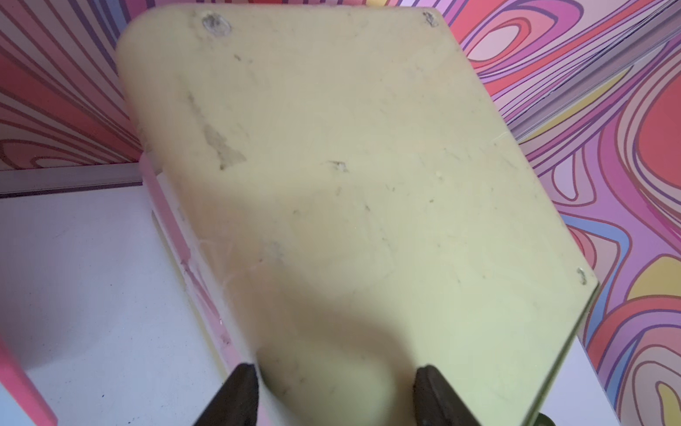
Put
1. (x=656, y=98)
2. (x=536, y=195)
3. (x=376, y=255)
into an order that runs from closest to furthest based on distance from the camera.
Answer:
(x=376, y=255), (x=536, y=195), (x=656, y=98)

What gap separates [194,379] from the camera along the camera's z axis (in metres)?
0.253

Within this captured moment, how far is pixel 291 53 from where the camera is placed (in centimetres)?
12.9

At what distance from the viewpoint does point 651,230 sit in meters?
0.463

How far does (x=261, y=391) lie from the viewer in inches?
3.59

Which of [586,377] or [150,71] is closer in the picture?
[150,71]

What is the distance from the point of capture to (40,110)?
0.753 feet

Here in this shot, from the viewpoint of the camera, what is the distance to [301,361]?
0.294ft

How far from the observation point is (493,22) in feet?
1.093

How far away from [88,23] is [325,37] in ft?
0.545

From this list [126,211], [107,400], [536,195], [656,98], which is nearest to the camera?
[536,195]

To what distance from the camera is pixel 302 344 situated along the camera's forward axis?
9.1 cm

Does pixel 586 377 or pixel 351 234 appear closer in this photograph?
pixel 351 234

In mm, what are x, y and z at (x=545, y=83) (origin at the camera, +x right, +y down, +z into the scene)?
(347, -206, 496)

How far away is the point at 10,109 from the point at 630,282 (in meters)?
0.806

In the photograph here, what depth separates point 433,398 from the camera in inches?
3.14

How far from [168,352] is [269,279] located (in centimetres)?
22.3

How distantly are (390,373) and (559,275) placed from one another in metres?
0.130

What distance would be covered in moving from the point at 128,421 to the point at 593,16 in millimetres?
647

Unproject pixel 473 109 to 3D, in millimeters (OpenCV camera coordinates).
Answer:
(84, -61, 185)

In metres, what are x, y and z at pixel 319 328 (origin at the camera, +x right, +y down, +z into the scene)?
(-0.007, 0.035, 0.095)

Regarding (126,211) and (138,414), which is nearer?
(138,414)

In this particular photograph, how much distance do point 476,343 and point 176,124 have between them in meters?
0.139
